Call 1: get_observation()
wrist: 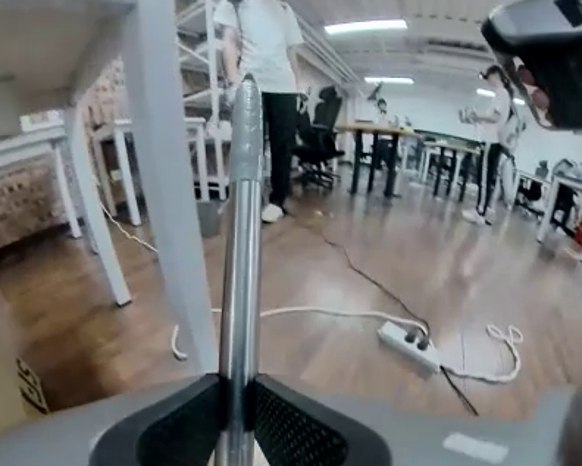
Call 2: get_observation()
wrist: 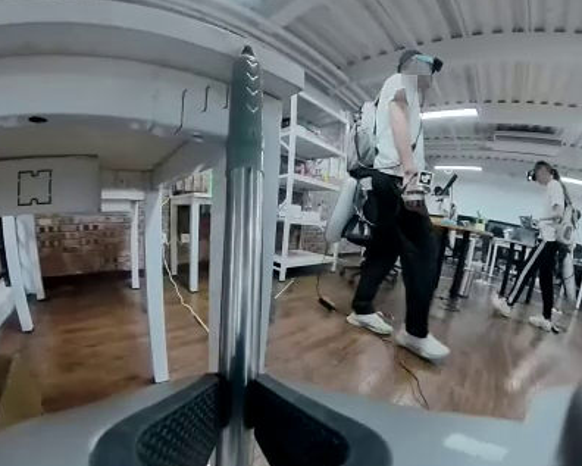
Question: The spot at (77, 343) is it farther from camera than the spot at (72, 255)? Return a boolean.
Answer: False

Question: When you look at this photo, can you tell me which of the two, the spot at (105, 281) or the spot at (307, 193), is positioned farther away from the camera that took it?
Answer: The spot at (307, 193)

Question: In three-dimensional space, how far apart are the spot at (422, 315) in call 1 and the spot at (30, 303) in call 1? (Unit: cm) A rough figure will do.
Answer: 162 cm

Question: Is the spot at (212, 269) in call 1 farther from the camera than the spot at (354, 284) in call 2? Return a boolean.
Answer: False

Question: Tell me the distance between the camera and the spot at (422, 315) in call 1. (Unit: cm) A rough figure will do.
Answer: 75 cm

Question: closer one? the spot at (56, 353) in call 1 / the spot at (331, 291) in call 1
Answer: The spot at (56, 353) in call 1

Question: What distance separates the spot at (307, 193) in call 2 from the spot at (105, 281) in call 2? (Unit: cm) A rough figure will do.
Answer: 285 cm

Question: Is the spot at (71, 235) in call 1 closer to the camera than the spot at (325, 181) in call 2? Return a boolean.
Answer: True

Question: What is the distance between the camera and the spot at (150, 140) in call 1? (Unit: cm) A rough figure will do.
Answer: 22 cm

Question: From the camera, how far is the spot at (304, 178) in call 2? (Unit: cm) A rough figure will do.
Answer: 225 cm

